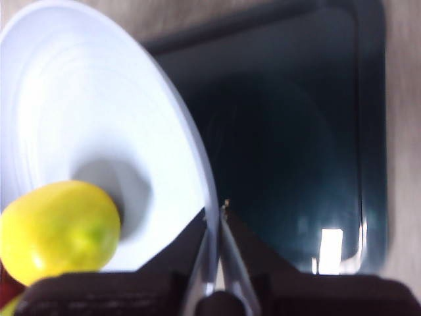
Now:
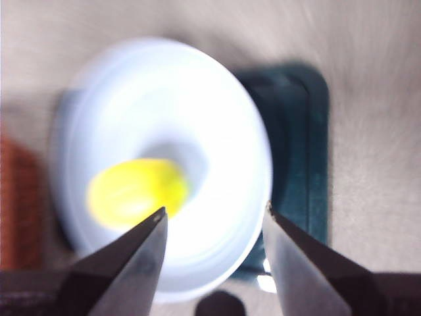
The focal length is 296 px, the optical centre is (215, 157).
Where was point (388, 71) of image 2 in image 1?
out of view
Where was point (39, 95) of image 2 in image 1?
hidden
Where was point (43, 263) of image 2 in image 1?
hidden
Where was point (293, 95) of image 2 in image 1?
[335, 24]
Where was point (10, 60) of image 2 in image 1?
hidden
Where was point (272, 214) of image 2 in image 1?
on the gripper
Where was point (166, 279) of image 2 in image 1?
hidden
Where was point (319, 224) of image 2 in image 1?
[373, 185]
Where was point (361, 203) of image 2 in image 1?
out of view
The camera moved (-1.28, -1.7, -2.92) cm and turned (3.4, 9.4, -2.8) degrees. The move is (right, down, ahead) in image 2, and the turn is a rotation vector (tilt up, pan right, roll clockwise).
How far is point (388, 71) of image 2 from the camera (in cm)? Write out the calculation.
Same point in image 1: out of view, so can't triangulate
Depth by eye ~ 18.6 cm
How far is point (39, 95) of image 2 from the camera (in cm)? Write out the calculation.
Same point in image 1: hidden, so can't triangulate
Depth by eye ~ 32.4 cm
